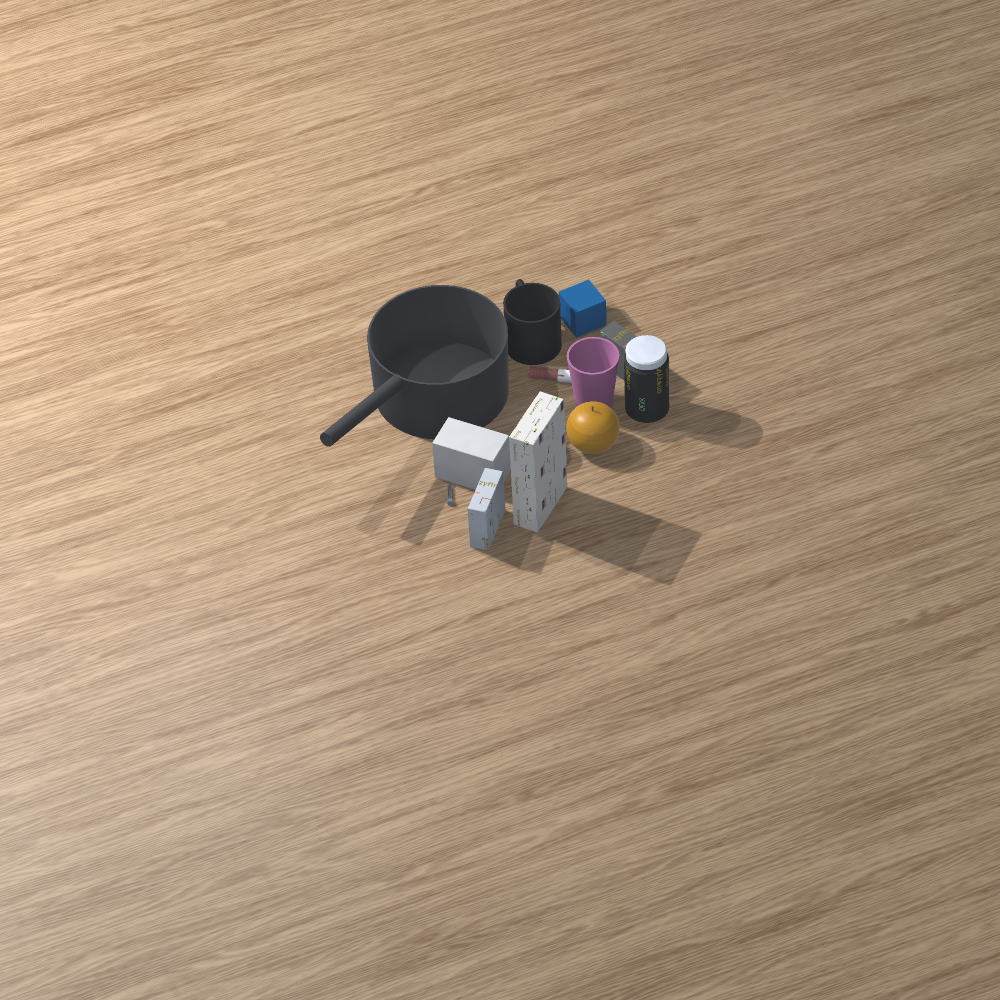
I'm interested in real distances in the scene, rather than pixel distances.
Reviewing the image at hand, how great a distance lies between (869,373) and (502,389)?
0.531 m

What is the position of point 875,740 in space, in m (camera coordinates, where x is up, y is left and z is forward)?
(-0.315, -0.491, 4.558)

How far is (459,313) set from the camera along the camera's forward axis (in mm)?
5031

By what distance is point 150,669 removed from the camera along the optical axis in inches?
184.58

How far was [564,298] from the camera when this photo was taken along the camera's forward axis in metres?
5.063

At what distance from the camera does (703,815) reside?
4.487m

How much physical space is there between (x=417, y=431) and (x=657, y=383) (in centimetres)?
34.9

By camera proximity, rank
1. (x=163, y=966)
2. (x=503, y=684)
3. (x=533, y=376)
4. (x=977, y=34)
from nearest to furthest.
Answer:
(x=163, y=966) → (x=503, y=684) → (x=533, y=376) → (x=977, y=34)

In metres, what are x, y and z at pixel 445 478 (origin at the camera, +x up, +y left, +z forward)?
(0.030, 0.077, 4.896)

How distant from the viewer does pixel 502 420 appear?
4.974 metres

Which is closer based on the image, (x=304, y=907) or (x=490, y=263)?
(x=304, y=907)

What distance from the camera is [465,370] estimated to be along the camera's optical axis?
5039 mm

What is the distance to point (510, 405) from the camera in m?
4.993

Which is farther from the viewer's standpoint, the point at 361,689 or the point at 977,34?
the point at 977,34

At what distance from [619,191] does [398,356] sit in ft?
1.560

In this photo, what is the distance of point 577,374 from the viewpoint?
490.2 centimetres

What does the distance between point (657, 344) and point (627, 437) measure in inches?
5.71
